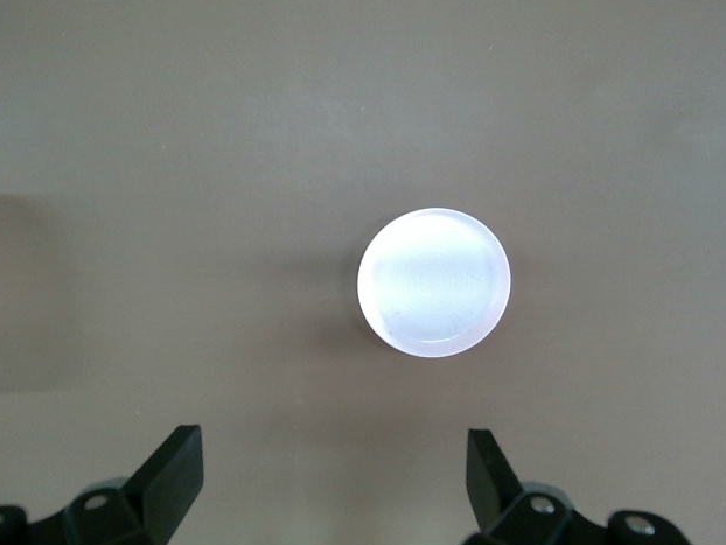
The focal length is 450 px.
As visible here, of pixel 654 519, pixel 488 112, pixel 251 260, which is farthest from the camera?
pixel 251 260

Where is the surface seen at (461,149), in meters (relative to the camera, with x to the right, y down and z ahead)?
(0.117, -0.146, 0.535)

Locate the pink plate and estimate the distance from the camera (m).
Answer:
(433, 281), 0.560 m

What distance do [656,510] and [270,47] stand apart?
2.594 feet

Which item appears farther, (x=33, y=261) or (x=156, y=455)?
(x=33, y=261)

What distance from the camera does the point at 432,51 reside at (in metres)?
0.517

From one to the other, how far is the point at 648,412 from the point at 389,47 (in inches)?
22.51

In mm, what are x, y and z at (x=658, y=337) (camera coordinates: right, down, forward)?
(382, 84, 573)

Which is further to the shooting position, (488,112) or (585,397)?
(585,397)

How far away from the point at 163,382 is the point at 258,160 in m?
0.316

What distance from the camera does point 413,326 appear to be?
22.48 inches

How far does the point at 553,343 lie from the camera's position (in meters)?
0.577

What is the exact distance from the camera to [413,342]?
1.874 feet

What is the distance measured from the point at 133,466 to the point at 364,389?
339 millimetres

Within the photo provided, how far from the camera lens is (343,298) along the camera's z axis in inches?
22.47

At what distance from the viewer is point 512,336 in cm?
57.6

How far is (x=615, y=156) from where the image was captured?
53.4cm

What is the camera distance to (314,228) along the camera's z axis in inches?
21.87
